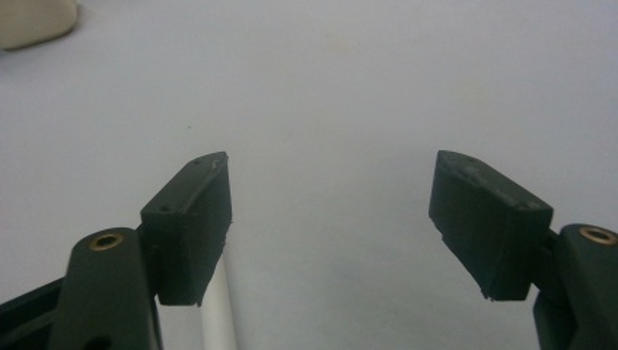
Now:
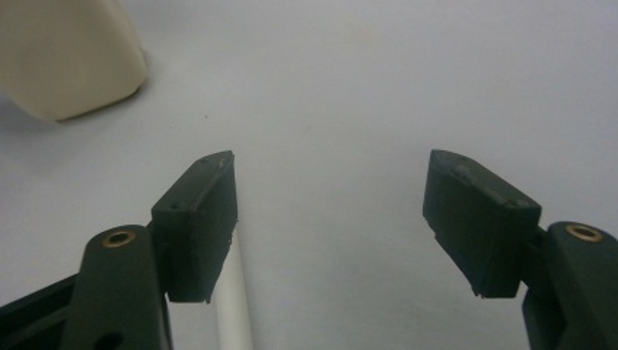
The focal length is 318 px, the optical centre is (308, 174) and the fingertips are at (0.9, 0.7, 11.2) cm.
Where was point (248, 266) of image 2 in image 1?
[232, 269]
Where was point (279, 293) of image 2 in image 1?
[263, 296]
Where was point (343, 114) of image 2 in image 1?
[329, 119]
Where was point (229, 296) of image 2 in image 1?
[212, 300]
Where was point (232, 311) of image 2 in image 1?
[215, 314]
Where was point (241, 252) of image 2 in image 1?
[226, 255]
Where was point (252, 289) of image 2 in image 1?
[237, 292]
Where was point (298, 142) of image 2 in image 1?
[284, 145]
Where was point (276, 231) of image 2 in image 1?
[261, 234]
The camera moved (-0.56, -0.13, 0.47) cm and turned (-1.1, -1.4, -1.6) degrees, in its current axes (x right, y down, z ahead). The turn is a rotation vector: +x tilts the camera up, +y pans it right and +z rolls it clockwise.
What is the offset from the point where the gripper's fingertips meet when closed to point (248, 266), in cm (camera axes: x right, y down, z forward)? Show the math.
In image 1: (232, 269)
Lens distortion: small
Without the rotation = (232, 269) rotated by (1.1, 1.4, 1.6) degrees = (238, 260)
Parallax in x = 238 - 248 = -10 px
Pixels from centre = 238 - 308 = -70 px
Depth = (focal length * move right - pixels from centre * move ahead) / parallax = (318 * (-0.56) - (-70) * 0.47) / (-10) = (-178.08 - (-32.9)) / (-10) = -145.18 / (-10) = 14.5 cm
Right of the camera = (x - centre x) * depth / focal length = (248 - 308) * 14.5 / 318 = -2.7 cm
Down from the camera = (y - centre y) * depth / focal length = (266 - 174) * 14.5 / 318 = 4.2 cm
Offset = (right, down, depth) - fingertips = (-2.7, 4.2, 14.5) - (0.9, 0.7, 11.2) = (-3.6, 3.5, 3.3) cm
Between the fingers? no
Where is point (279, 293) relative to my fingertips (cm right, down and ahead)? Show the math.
In image 1: (263, 296)
Lens distortion: small
Without the rotation = (263, 296) rotated by (1.1, 1.4, 1.6) degrees = (268, 287)
Parallax in x = 268 - 279 = -11 px
Pixels from centre = 268 - 308 = -40 px
Depth = (focal length * move right - pixels from centre * move ahead) / parallax = (318 * (-0.56) - (-40) * 0.47) / (-11) = (-178.08 - (-18.8)) / (-11) = -159.28 / (-11) = 14.5 cm
Right of the camera = (x - centre x) * depth / focal length = (279 - 308) * 14.5 / 318 = -1.3 cm
Down from the camera = (y - centre y) * depth / focal length = (293 - 174) * 14.5 / 318 = 5.4 cm
Offset = (right, down, depth) - fingertips = (-1.3, 5.4, 14.5) - (0.9, 0.7, 11.2) = (-2.2, 4.7, 3.3) cm
Between the fingers? no
